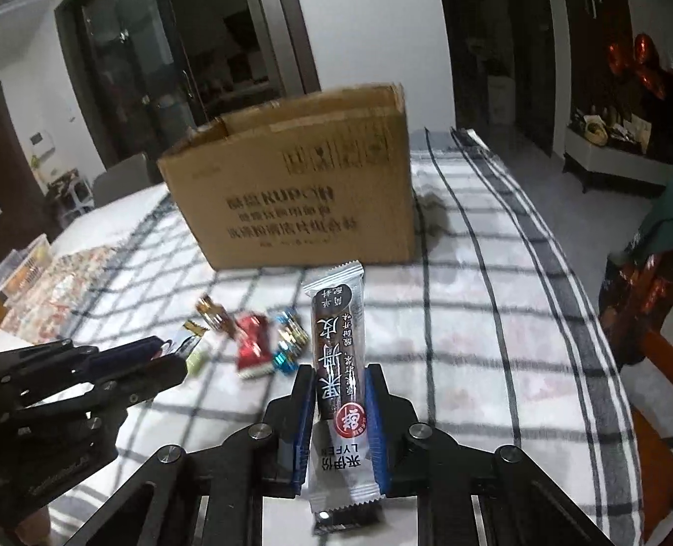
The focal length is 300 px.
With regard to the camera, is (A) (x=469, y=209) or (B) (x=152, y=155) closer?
(A) (x=469, y=209)

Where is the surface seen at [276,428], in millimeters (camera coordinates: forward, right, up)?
(78, -17, -44)

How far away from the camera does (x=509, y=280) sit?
0.811ft

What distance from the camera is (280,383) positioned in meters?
0.22

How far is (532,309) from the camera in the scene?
21.8 cm

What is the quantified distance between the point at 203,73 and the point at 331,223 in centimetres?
409.7

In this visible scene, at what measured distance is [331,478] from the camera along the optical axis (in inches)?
3.63

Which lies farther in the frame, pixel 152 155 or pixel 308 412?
pixel 152 155

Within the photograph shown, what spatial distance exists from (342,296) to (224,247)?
0.22m

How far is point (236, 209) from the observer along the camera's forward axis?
0.900 feet

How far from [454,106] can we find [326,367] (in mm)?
1427

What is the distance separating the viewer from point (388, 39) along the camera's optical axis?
100.2cm

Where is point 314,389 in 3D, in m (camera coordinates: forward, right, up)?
(0.107, -0.008, -0.043)

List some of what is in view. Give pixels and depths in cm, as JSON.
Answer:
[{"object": "long fruit-leather bar", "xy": [338, 361], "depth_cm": 11.7}, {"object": "cardboard box", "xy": [305, 198], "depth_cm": 25.4}]

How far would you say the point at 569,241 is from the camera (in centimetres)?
126.7

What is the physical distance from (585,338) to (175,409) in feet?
1.15

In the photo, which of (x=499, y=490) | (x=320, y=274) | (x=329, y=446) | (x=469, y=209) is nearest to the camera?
(x=499, y=490)

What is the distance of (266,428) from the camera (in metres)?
0.08
